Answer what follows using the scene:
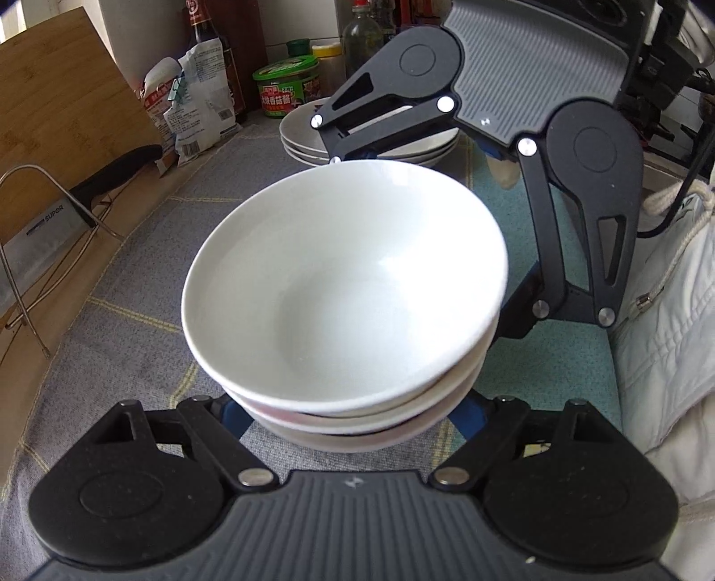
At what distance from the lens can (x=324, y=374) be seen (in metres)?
0.120

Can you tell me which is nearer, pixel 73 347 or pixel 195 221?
pixel 73 347

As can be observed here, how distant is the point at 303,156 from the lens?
271mm

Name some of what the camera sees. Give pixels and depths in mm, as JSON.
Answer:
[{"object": "grey cloth", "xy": [148, 276], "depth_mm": 253}]

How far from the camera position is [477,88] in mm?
107

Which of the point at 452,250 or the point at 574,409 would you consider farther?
the point at 452,250

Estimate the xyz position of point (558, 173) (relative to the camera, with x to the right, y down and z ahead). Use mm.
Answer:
(73, -46, 97)

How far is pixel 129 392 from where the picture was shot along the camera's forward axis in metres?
0.184

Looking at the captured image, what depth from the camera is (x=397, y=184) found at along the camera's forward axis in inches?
5.02

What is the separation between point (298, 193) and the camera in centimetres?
13.6

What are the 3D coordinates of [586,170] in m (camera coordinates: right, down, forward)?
(0.083, -0.046, 0.091)

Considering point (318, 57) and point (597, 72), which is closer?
point (597, 72)

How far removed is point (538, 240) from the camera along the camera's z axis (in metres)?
0.106

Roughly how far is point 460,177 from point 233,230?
0.820 feet

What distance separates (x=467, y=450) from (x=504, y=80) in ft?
0.423

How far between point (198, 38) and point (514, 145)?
47.7 cm

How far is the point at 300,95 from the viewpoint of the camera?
16.44 inches

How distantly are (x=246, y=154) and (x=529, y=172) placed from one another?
35.9 centimetres
